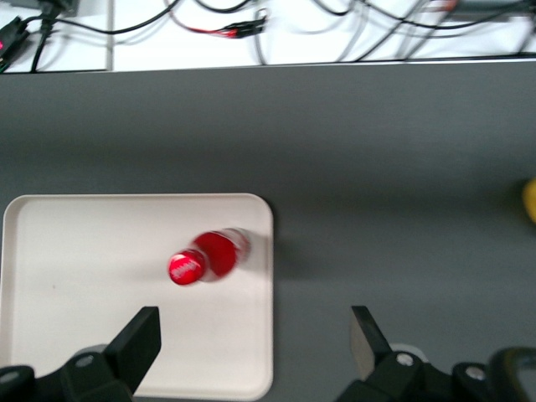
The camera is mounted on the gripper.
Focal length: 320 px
> Does the end effector need a leftward or rightward shift to align with the tray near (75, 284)?
left
> By how much, and which way, is the coke bottle off to the side of the gripper (cm)?
left by 4.6 centimetres
> With 50 centimetres more along my pointing direction, would I still be short of the tray?
nope
> Teleop check — nudging the hand 7.6 centimetres forward, would it still be short of the coke bottle?
yep
